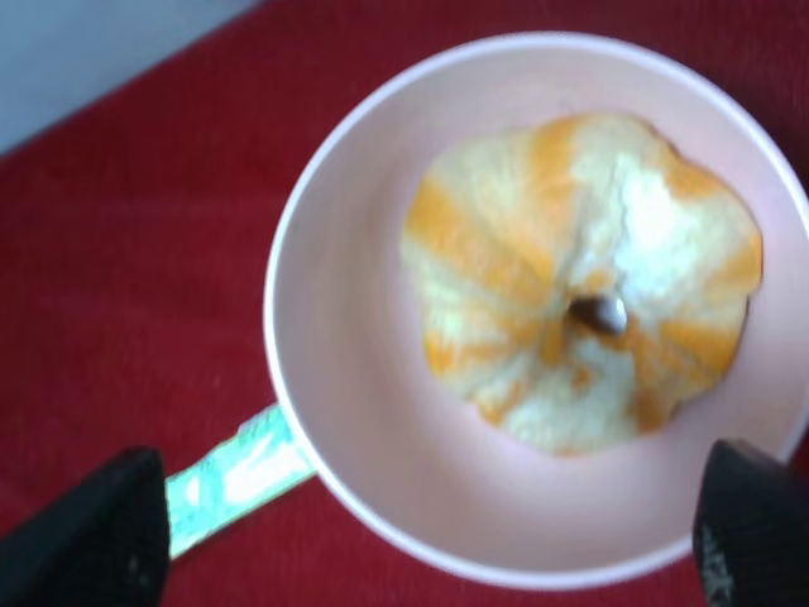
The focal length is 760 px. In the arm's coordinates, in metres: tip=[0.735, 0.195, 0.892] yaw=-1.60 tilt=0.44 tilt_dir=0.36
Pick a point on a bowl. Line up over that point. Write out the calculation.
Bowl: at (493, 511)
Going straight down, the gripper lands at: (486, 404)
Error right in the picture ≈ 0.002 m
Error up in the picture ≈ -0.033 m
Picture right, in the arm's axes = (cos(yaw), sin(yaw)) = (cos(-1.60), sin(-1.60)) = (-0.029, -1.000)
Picture up, in the arm's axes = (-sin(yaw), cos(yaw)) = (1.000, -0.029)
Move = error right × picture right + error up × picture up = 0.002 × (-0.029, -1.000) + (-0.033) × (1.000, -0.029) = (-0.033, -0.001) m
New position = tip + move = (0.735, 0.195) + (-0.033, -0.001) = (0.702, 0.194) m
Length of the move = √((-0.033)² + (-0.001)²) = 0.033 m
Lined up already (within 0.02 m)? 0.033 ≥ 0.02, so no
